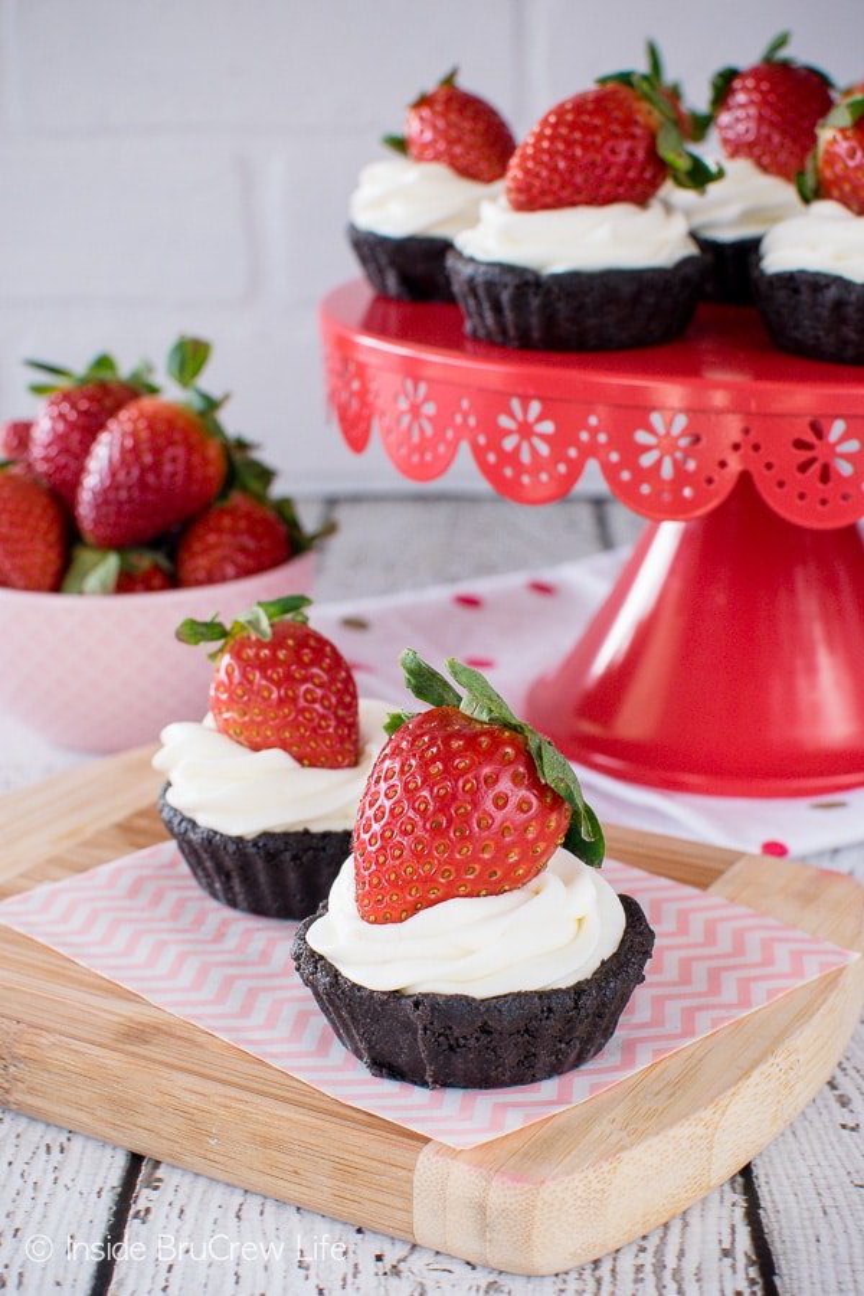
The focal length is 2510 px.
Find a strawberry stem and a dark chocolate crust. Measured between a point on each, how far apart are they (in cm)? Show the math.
Strawberry stem: pixel (503, 717), depth ~ 48.3 cm
Dark chocolate crust: pixel (478, 1023), depth ~ 48.0 cm
Difference across the image ~ 5.8 cm
Depth difference = 48.3 - 48.0 = 0.3 cm
Total distance = sqrt(difference across the image**2 + depth difference**2) = sqrt(5.8**2 + 0.3**2) = 5.8 cm
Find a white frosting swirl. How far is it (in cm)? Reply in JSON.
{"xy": [480, 935], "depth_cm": 48.0}
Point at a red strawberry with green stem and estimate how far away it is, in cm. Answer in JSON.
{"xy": [461, 802], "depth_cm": 47.7}
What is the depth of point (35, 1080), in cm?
50.7
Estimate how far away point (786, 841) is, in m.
0.62
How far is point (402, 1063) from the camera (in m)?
0.49
